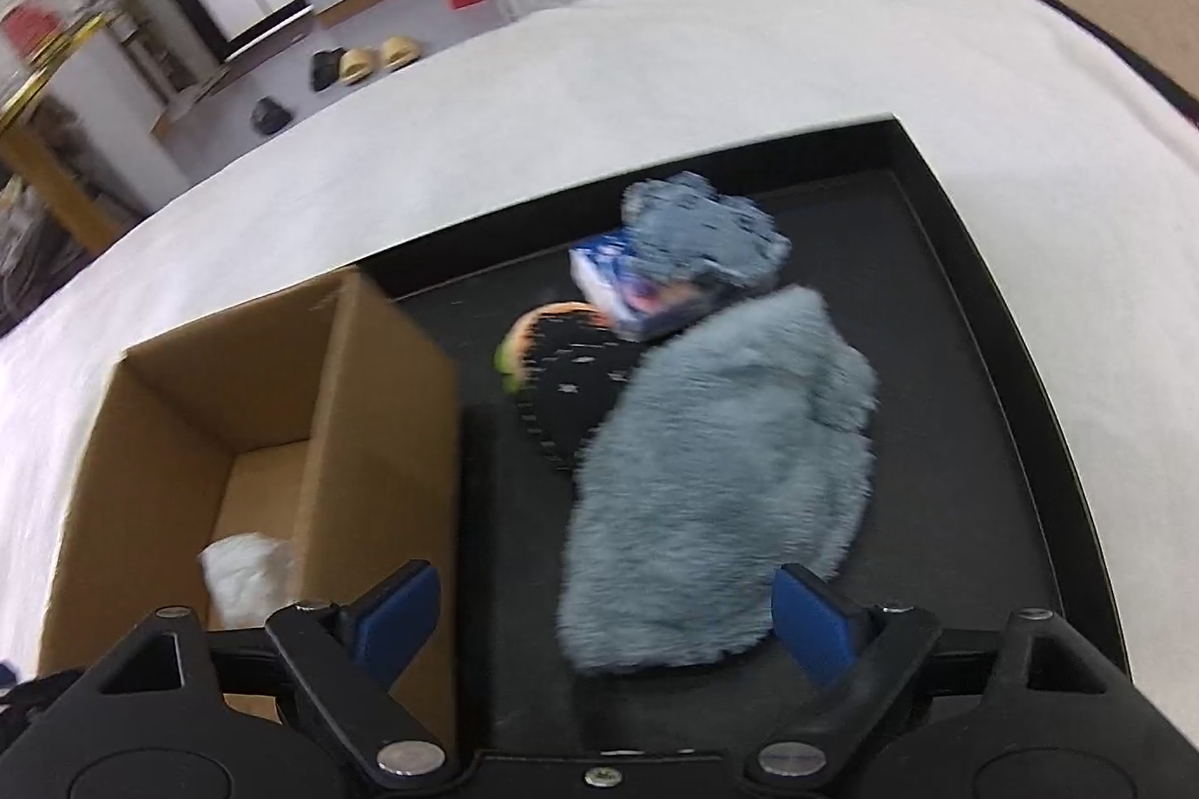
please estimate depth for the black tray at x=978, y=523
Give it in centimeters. I'd estimate 20.0 cm.
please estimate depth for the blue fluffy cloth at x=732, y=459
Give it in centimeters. I'd estimate 17.6 cm.
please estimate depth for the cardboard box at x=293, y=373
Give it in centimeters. I'd estimate 26.1 cm.
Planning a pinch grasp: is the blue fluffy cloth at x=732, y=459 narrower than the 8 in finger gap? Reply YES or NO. YES.
